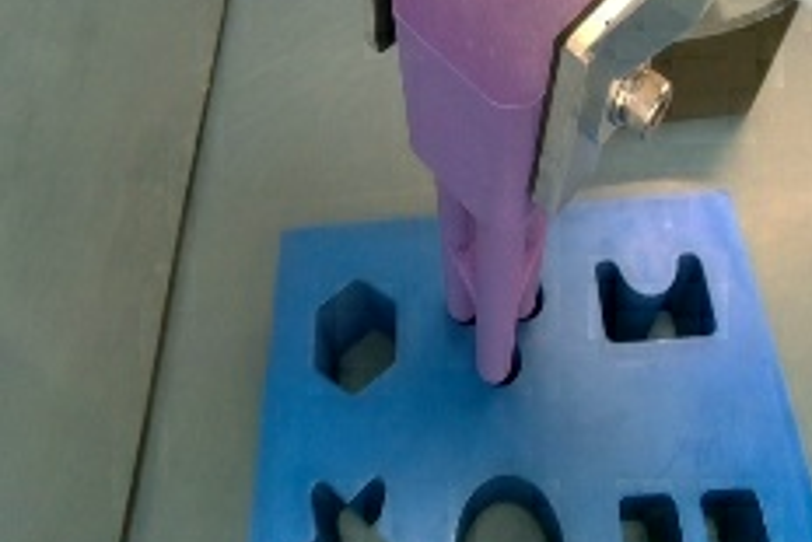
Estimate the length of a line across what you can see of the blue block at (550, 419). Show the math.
True size ≈ 22.4 cm
Edges: (264, 419), (792, 419)
Apparent size = 792 - 264 = 528 px
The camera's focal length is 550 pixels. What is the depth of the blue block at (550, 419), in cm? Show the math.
Distance = focal length · true size / apparent size = 550 · 22.4 / 528 = 23.3 cm
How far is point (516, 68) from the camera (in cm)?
13.0
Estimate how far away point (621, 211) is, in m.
0.270
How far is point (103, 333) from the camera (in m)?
0.288
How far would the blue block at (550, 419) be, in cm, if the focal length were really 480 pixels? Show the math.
Distance = focal length · true size / apparent size = 480 · 22.4 / 528 = 20.4 cm
